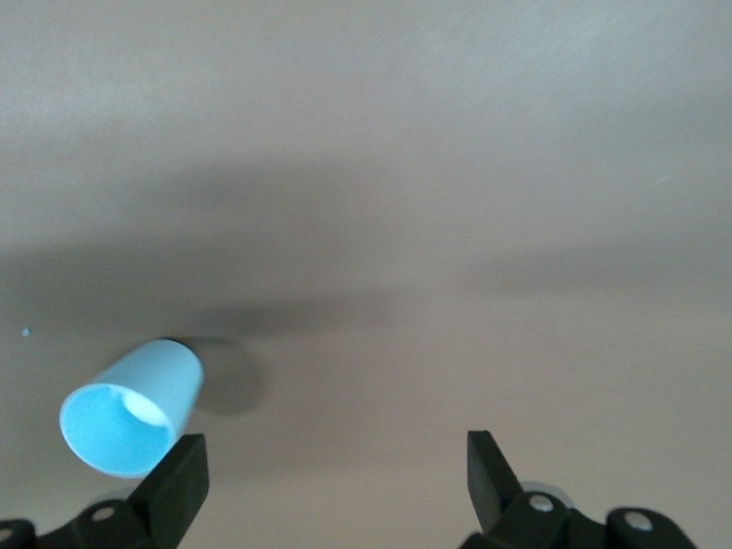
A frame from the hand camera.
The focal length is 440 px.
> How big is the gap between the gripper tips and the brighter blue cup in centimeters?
23.3
